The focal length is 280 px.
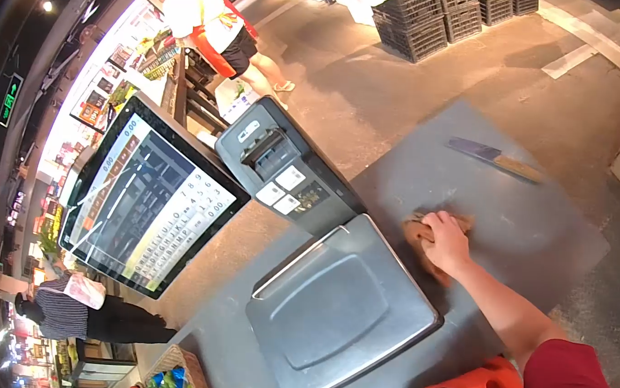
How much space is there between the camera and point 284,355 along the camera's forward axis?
0.50 metres

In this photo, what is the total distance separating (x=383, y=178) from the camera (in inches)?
26.84

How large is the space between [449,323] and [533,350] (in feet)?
0.76

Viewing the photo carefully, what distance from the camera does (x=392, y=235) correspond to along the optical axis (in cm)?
58.3

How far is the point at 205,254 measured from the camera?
1.92m

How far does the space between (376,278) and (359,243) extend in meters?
0.08

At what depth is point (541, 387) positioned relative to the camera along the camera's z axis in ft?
0.49

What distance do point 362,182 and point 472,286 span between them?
396 mm

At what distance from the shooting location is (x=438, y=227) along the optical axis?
45.8 cm

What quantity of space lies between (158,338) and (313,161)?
1506 millimetres

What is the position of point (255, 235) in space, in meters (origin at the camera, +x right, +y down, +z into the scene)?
(-0.359, 0.261, 1.784)

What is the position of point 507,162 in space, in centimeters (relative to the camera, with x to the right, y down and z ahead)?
(44.8, -9.1, 53.0)

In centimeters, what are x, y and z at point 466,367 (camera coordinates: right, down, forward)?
(29.6, 33.5, 40.4)

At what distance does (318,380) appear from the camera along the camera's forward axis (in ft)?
1.44

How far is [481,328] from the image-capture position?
0.42 metres

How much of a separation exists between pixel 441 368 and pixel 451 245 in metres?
0.26

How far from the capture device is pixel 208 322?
2.577ft

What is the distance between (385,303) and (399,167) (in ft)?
1.18
